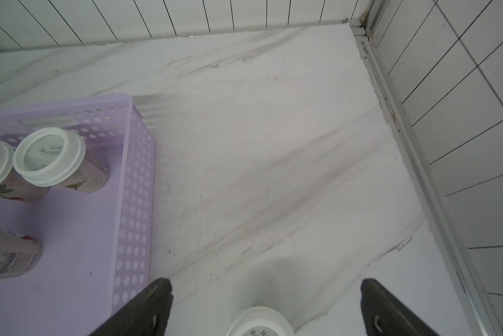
Query: Should an alarm that triggers when the yogurt cup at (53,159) is left of the gripper in the camera view stay silent?
Result: no
Query: Should a planner that only sees the right half of the picture be able to grasp the basket at (88,275)?
Result: no
